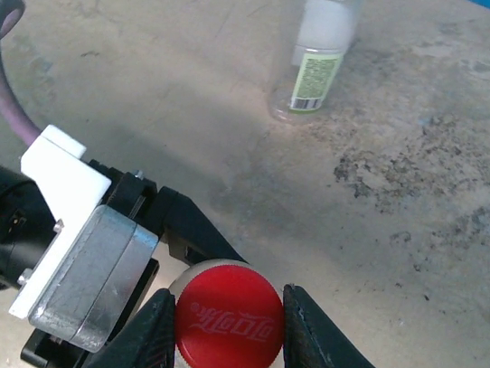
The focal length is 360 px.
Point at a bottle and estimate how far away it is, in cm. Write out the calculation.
Pixel: (319, 21)
Opposite edges: (280, 35), (345, 52)
Apparent size = √((345 - 280)² + (52 - 35)²) = 67 px
Physical size ≈ 5.5 cm
Distance = focal length · physical size / apparent size = 360 · 5.5 / 67 = 29.6 cm
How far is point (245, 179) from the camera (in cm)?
37.3
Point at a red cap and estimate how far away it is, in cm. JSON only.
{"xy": [229, 309], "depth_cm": 9.3}
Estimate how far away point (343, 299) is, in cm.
32.8
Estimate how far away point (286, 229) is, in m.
0.353
